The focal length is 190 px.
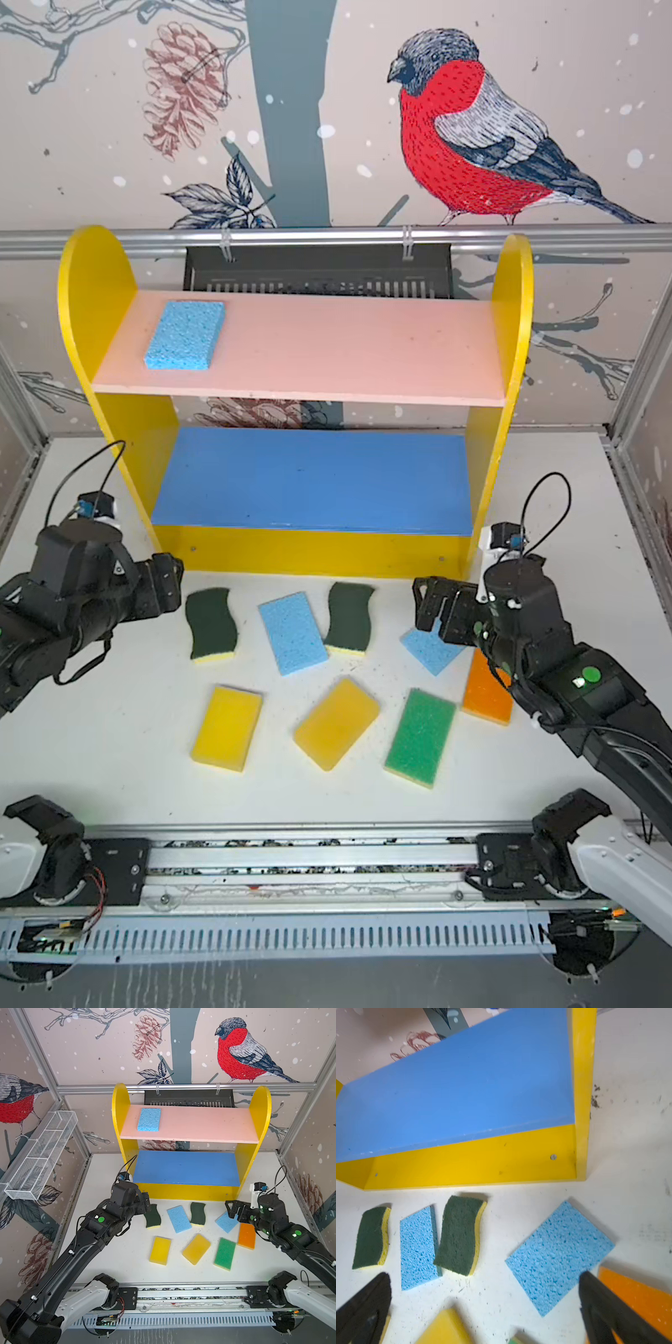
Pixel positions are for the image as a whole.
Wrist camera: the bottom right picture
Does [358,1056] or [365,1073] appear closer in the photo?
[358,1056]

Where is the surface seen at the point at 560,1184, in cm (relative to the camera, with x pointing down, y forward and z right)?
(1.2, 30.3, 8.5)

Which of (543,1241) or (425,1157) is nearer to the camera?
(543,1241)

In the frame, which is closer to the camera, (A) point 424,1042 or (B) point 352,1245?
(B) point 352,1245

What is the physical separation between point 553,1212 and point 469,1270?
5.77 inches

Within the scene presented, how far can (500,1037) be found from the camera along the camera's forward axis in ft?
0.847

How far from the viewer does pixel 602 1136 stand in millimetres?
311

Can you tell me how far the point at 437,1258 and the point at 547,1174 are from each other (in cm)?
21.5

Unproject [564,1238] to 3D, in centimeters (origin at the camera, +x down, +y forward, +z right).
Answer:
(7.7, 26.0, 7.9)

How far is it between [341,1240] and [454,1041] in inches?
19.13

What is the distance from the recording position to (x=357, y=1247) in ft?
1.183

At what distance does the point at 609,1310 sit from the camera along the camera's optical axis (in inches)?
3.05

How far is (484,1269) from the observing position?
0.947 ft

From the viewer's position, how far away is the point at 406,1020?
453 millimetres

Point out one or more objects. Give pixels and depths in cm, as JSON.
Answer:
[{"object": "orange sponge", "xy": [644, 1299], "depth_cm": 20.8}]

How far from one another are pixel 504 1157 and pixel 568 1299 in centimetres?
21.3

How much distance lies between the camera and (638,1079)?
0.328m

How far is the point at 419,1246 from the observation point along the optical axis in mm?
325
